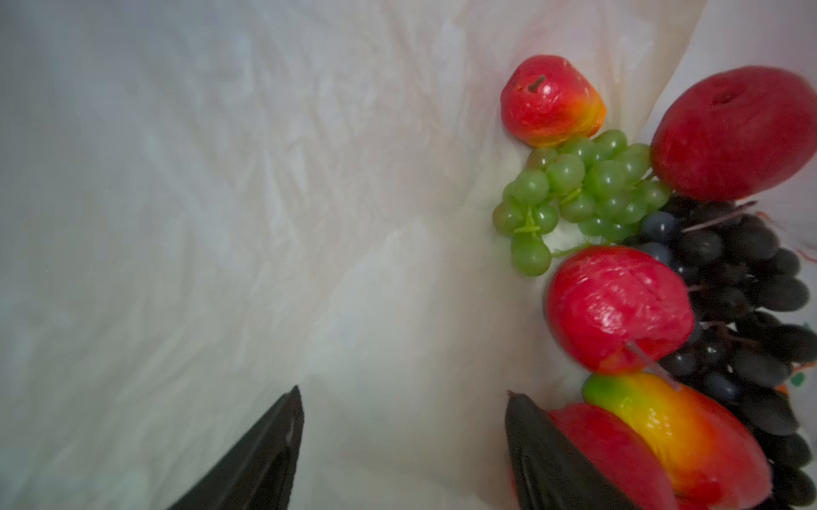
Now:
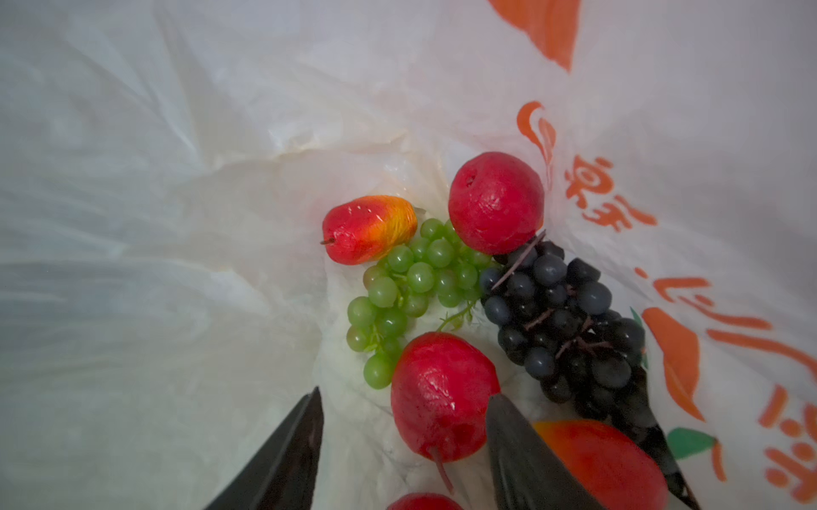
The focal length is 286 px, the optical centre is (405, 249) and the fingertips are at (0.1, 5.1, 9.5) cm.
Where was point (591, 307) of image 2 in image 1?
[772, 302]
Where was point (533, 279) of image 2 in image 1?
[726, 243]
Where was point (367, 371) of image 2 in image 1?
[513, 249]
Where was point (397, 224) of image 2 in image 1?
[592, 112]
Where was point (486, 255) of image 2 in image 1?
[669, 198]
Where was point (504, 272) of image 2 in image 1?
[690, 223]
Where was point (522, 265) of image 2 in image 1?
[720, 225]
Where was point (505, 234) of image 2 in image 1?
[727, 180]
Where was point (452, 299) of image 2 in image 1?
[598, 226]
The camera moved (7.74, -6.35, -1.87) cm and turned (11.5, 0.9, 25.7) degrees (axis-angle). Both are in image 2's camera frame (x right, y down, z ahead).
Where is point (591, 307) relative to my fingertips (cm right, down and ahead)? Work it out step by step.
Same point in image 1: (772, 302)
Lens distortion: small
With the camera's turn undone = (772, 302) rotated by (-11.5, -0.9, -25.7) degrees = (760, 195)
Shift in x = 760 - 591 = 169 px
Pixels from centre = 760 - 405 = 355 px
Depth = (focal length × move right - pixels from centre × move ahead) / shift = (286 × 7.74 - 355 × (-1.87)) / 169 = (2213.64 - (-663.85)) / 169 = 2877.49 / 169 = 17.0 cm
Right of the camera ≈ 11.1 cm
Down from the camera ≈ 3.2 cm
From the fingertips = (right, down, depth) - fingertips = (11.1, 3.2, 17.0) - (0.1, 5.1, 9.5) = (11.0, -1.9, 7.5) cm
Between the fingers? no
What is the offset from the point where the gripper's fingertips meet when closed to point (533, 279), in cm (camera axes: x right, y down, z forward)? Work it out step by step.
Same point in image 1: (726, 243)
Lens distortion: small
With the camera's turn undone = (726, 243) rotated by (-11.5, -0.9, -25.7) degrees = (686, 166)
Shift in x = 686 - 533 = 153 px
Pixels from centre = 686 - 405 = 281 px
Depth = (focal length × move right - pixels from centre × move ahead) / shift = (286 × 7.74 - 281 × (-1.87)) / 153 = (2213.64 - (-525.47)) / 153 = 2739.11 / 153 = 17.9 cm
Right of the camera ≈ 8.1 cm
Down from the camera ≈ 1.7 cm
From the fingertips = (right, down, depth) - fingertips = (8.1, 1.7, 17.9) - (0.1, 5.1, 9.5) = (8.0, -3.4, 8.4) cm
Between the fingers? no
